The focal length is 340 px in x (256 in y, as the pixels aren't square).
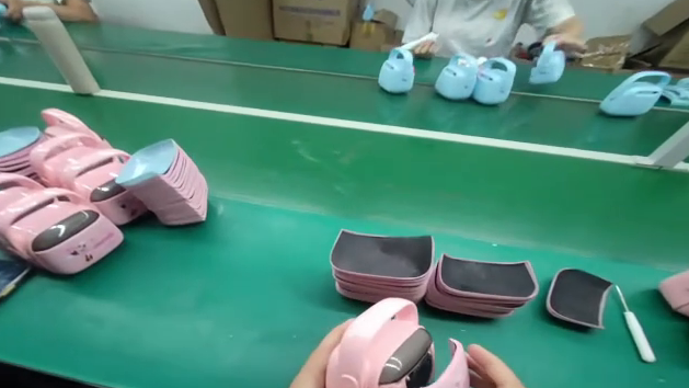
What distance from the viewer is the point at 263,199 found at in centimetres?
58.4

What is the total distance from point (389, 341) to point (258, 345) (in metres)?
0.161

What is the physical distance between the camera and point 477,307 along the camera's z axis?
1.195 ft

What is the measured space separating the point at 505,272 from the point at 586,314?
0.122 m

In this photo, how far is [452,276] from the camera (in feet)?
1.258

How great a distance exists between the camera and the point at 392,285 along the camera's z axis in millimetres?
346

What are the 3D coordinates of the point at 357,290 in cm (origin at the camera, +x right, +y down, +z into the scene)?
(1.5, 14.2, 36.5)

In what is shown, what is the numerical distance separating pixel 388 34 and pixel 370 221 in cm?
261.7

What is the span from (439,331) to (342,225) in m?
0.248

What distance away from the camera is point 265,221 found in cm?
53.6

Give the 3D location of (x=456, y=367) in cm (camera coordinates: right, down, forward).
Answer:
(8.8, 17.3, 23.4)

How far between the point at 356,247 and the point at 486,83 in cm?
83.5

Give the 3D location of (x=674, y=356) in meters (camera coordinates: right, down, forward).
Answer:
(0.380, 0.244, 0.368)

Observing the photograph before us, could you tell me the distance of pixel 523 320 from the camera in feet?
1.292

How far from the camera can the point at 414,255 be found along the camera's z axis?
365 millimetres

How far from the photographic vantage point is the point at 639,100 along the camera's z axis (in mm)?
983

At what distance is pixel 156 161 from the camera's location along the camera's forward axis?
0.469m
